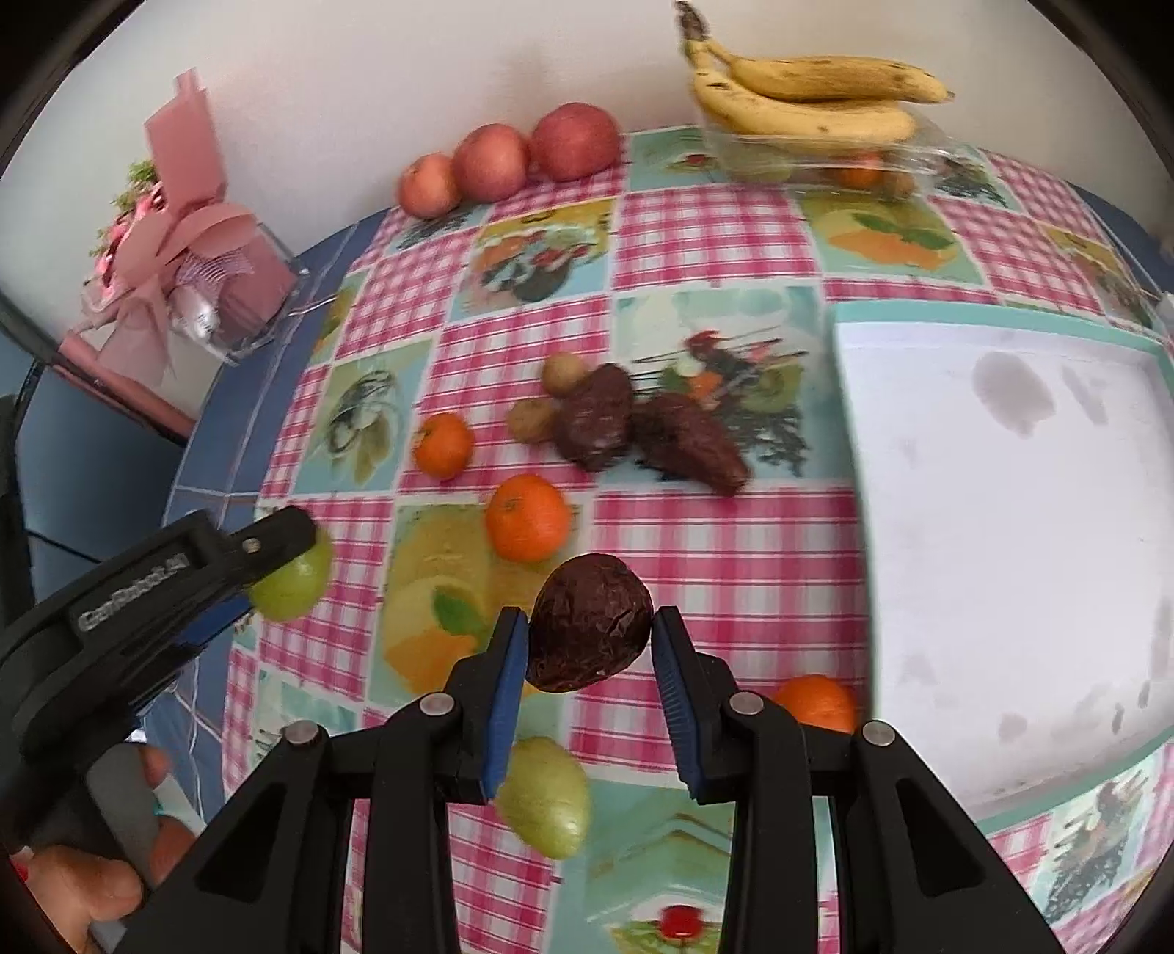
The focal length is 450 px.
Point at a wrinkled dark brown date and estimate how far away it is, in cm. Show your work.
Position in the image: (593, 425)
Opposite edges: (558, 413), (630, 420)
Size in pixels = √((630 - 558)² + (420 - 413)²) = 72 px
True size ≈ 3.2 cm
Depth = focal length × true size / size in pixels = 450 × 3.2 / 72 = 20.0 cm
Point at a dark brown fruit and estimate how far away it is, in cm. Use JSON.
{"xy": [593, 607], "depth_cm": 11.4}
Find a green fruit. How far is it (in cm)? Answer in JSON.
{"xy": [544, 796], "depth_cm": 13.7}
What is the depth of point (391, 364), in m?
0.293
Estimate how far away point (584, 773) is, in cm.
15.3
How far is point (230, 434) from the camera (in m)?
0.369
